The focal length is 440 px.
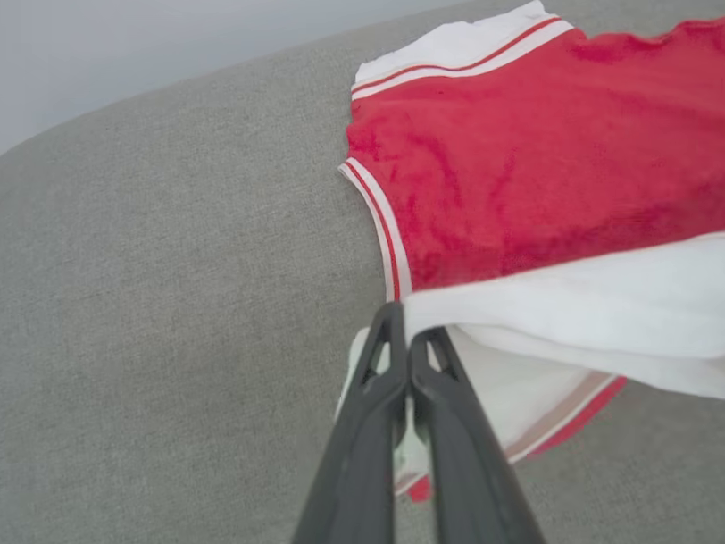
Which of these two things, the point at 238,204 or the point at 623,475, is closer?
the point at 623,475

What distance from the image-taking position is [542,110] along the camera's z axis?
27.5 centimetres

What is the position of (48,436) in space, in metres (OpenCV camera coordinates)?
(-0.197, 0.103, 0.288)

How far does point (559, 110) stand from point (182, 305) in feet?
0.93

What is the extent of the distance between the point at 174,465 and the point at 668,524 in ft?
0.89

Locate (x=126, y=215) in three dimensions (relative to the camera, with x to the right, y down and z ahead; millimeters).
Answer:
(-175, -42, 332)

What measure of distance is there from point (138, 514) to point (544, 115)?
1.137 ft

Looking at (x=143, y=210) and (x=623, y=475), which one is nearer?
(x=623, y=475)

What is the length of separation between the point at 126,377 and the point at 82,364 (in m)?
0.04

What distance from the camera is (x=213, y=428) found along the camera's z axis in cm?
26.8

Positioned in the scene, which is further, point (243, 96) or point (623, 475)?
point (243, 96)

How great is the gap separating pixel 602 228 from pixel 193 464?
273 millimetres

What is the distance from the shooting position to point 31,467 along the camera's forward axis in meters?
0.28

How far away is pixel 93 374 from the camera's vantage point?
29.7cm

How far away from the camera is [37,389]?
0.989ft

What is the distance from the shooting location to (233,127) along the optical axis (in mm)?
338

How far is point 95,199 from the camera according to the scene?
33.9 cm

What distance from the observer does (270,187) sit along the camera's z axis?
1.040 ft

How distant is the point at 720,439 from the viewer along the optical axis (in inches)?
8.39

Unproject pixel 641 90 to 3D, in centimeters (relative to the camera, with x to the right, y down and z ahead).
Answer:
(18.5, -12.1, 26.2)
